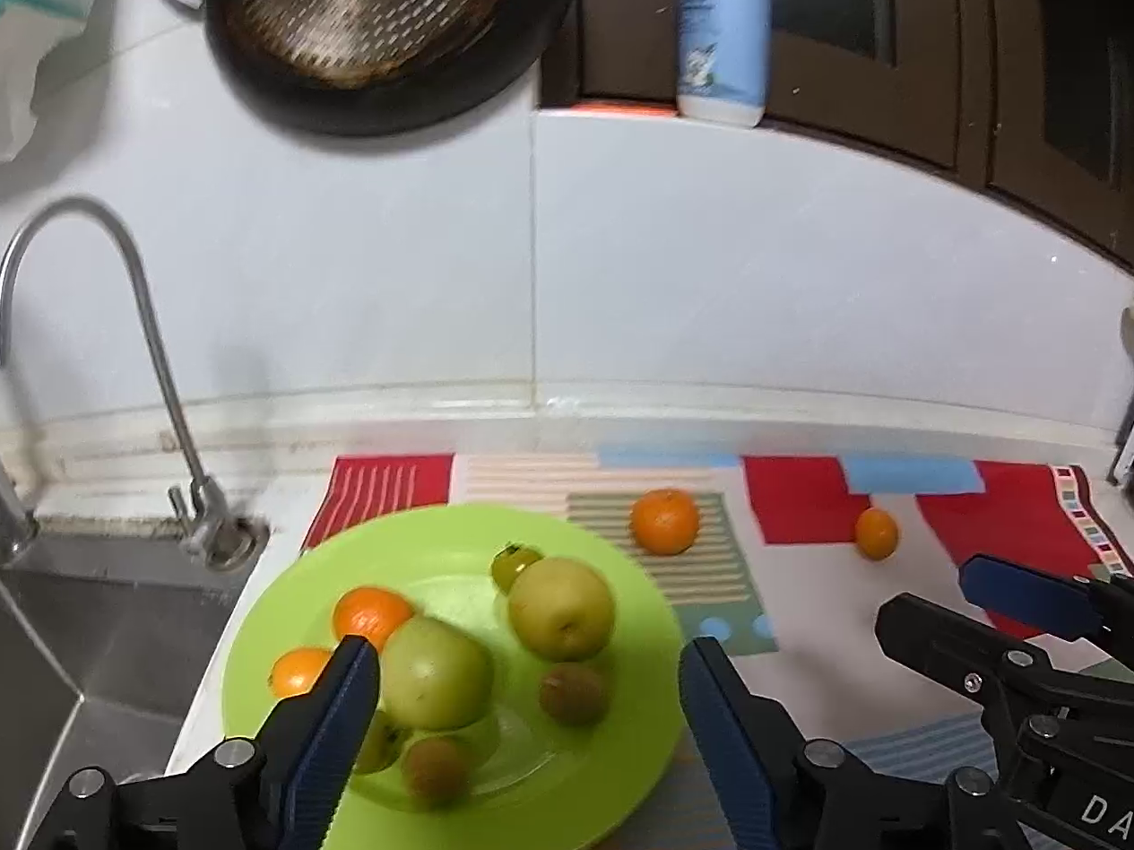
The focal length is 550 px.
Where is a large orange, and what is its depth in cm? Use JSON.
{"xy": [667, 515], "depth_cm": 31.1}
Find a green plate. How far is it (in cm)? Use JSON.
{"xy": [547, 786], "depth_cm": 20.1}
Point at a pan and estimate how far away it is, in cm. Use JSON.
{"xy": [333, 73], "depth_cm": 21.8}
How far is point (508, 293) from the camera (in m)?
0.341
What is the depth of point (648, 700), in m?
0.227
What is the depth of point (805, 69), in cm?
28.1
